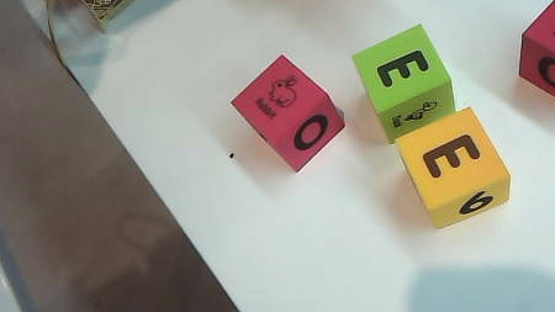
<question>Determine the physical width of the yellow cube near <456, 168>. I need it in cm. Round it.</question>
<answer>About 5 centimeters, judging by the image.</answer>
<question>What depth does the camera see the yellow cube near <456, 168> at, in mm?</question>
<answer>Maybe 325 millimeters.</answer>
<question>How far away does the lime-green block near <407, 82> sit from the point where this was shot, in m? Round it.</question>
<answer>It's 0.36 meters away.</answer>
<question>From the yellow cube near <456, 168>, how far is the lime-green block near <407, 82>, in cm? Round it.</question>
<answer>Looks like 7 centimeters.</answer>
